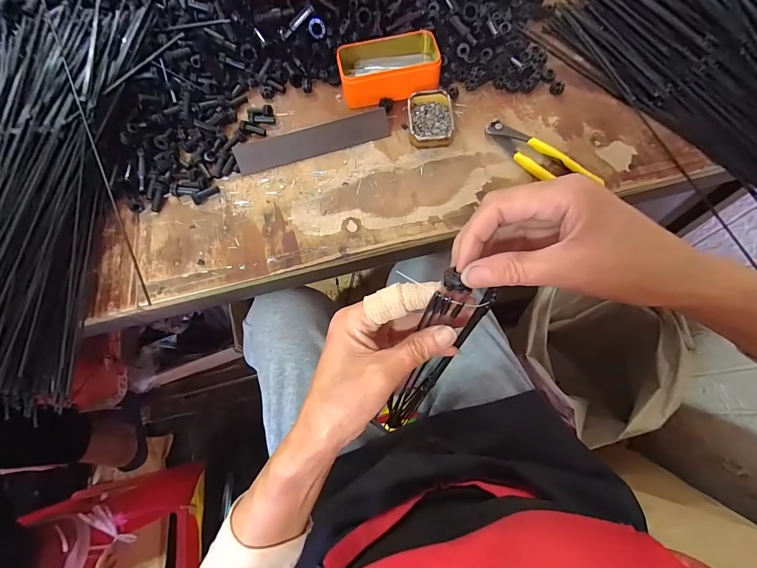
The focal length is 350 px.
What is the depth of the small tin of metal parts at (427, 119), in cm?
49.1
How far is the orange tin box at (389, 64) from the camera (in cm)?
51.3
